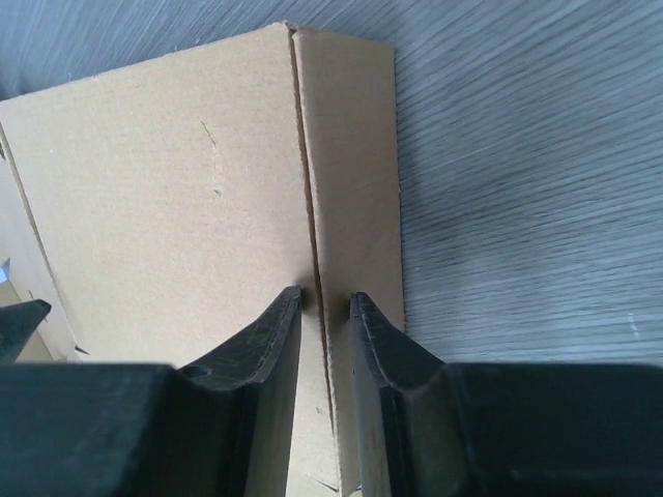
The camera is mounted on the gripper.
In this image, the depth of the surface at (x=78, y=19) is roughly 30.4 centimeters.
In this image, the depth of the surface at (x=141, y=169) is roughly 18.4 centimeters.
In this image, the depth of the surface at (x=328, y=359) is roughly 15.2 centimeters.
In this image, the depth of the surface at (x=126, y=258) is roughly 22.4 centimeters.
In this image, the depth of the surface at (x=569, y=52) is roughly 13.0 centimeters.
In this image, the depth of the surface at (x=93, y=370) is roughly 3.4 centimeters.
